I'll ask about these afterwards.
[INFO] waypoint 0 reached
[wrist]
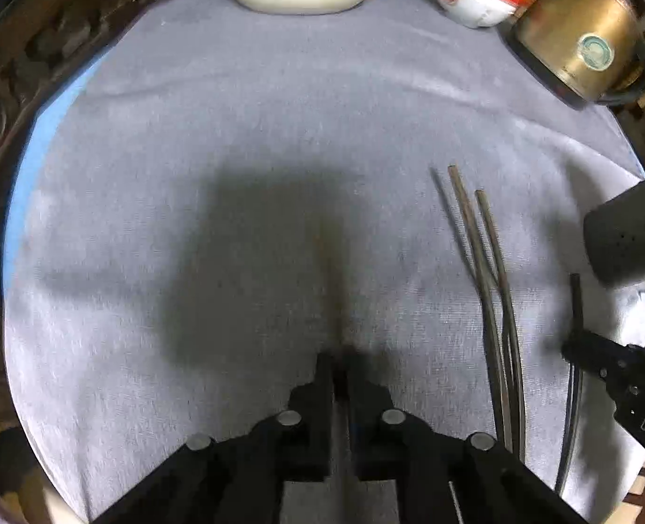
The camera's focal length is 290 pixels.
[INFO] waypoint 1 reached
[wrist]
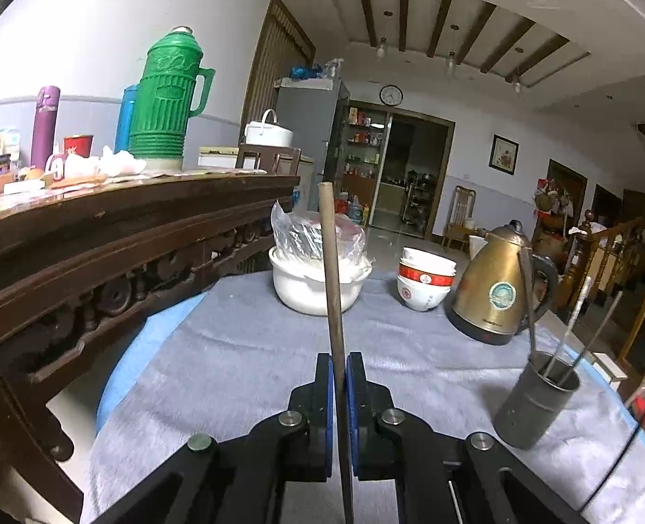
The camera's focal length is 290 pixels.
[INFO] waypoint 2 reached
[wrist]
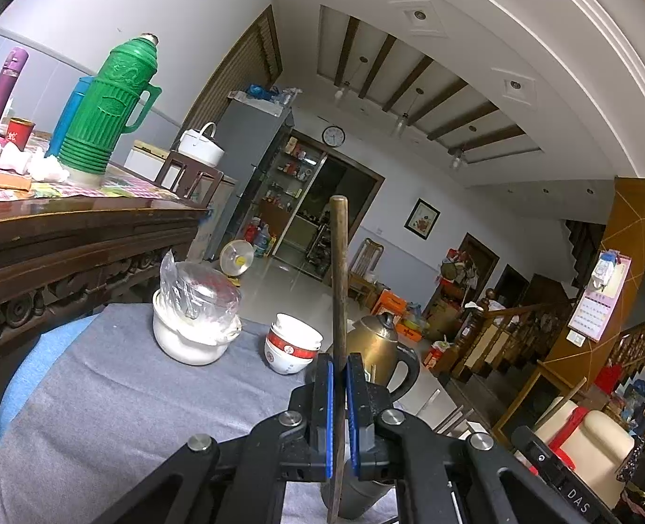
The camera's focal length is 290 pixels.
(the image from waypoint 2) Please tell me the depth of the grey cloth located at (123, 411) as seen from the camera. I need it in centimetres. 28.5
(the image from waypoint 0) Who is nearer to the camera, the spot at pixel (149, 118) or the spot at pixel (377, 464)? spot at pixel (377, 464)
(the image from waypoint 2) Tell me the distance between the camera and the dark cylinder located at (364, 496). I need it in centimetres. 27.9
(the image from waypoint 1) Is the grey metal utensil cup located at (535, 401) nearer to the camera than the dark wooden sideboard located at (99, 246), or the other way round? grey metal utensil cup
